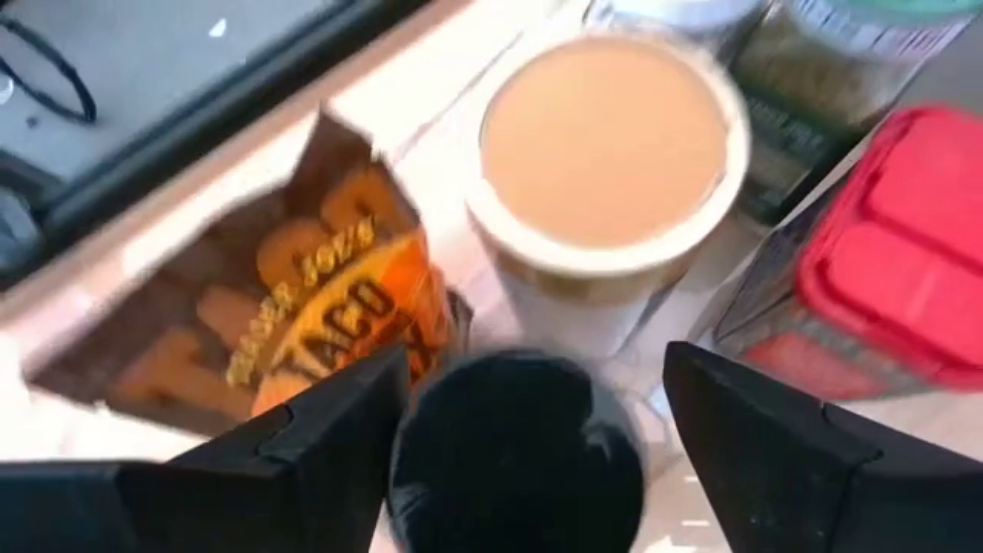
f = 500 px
In the camera's image, would moving the orange taco packet @ [294, 314] straight to the left head it toward the tan-lidded jar @ [607, 154]?
no
Sliding a ruler held flat across the picture from its bottom edge upward, which of the tan-lidded jar @ [607, 154] or the orange taco packet @ [294, 314] does the ruler reach first?
the orange taco packet
When rendering a z-buffer whose values increase with distance from the camera, which has the larger value, the black-lidded jar @ [515, 452] or the orange taco packet @ [294, 314]?
the orange taco packet
Camera's-eye view: which sideways move, left or right, would carry the gripper clear of the orange taco packet @ [294, 314]?
right
